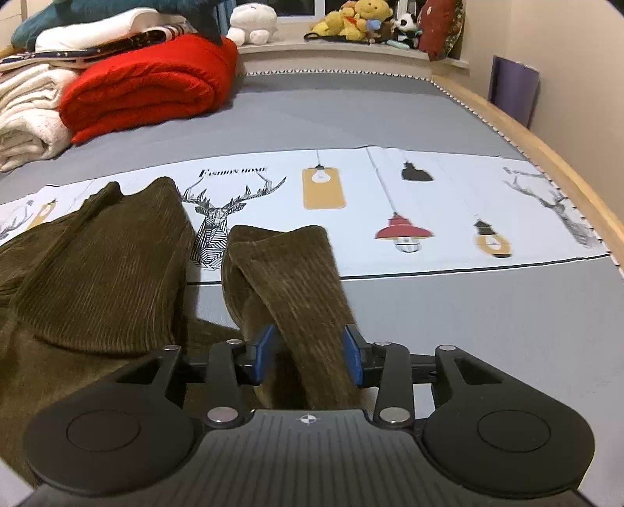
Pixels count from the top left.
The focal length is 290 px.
Looking at the point at (156, 139) and the point at (484, 97), what sits nearer the lens is the point at (156, 139).
The camera sees the point at (420, 274) at a depth of 0.319 m.
Weighing the point at (275, 135) against the point at (319, 83) for camera distance, the nearer is the point at (275, 135).
The point at (405, 313) sits 0.284 m from the camera.
From the lens, the point at (253, 44) is about 1.032 m away.
The distance from the point at (156, 139) to the point at (275, 135) is 0.335 m.
